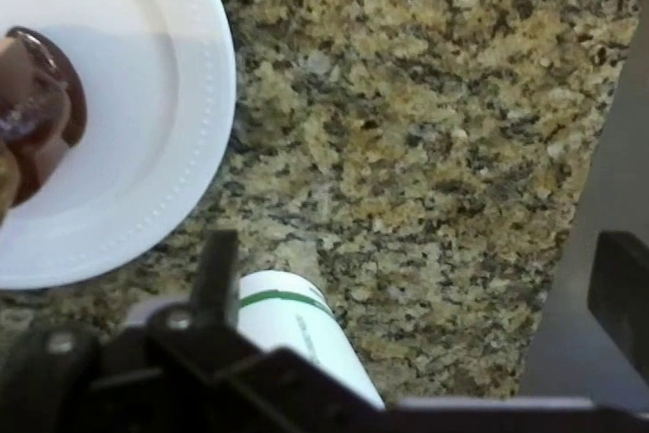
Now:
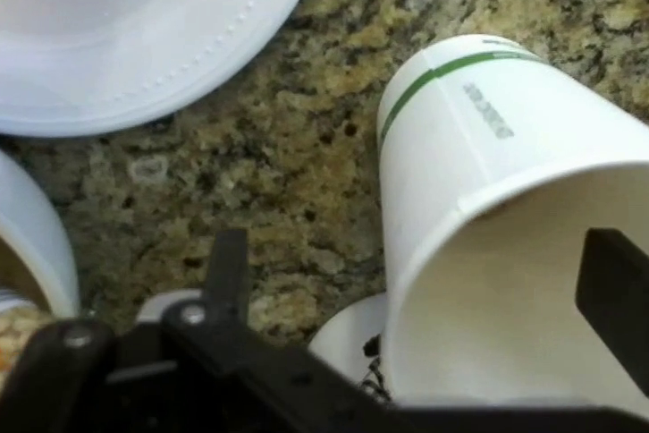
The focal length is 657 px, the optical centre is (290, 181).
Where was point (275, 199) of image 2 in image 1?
hidden
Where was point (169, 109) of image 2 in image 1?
[49, 284]
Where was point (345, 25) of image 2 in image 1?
[189, 256]
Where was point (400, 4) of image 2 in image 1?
hidden
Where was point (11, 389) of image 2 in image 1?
on the gripper
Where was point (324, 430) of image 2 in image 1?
on the gripper
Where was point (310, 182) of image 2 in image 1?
hidden
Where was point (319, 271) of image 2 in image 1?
hidden
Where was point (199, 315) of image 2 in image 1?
on the gripper
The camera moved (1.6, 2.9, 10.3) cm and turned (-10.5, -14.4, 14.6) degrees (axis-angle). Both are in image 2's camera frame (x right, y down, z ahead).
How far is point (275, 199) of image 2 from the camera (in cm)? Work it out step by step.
Same point in image 1: hidden, so can't triangulate
Estimated depth: about 24.3 cm
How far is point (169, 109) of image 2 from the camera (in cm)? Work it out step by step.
Same point in image 1: (49, 284)
Lens distortion: small
With the camera's turn undone = (49, 284) rotated by (10.5, 14.4, -14.6) degrees = (241, 194)
Shift in y = 194 - 109 = 85 px
Pixels from centre = 194 - 181 = 13 px
Depth = (focal length * move down - pixels from centre * move ahead) / shift = (657 * 2.9 - 13 * 10.3) / 85 = (1905.3 - 133.9) / 85 = 1771.4 / 85 = 20.8 cm
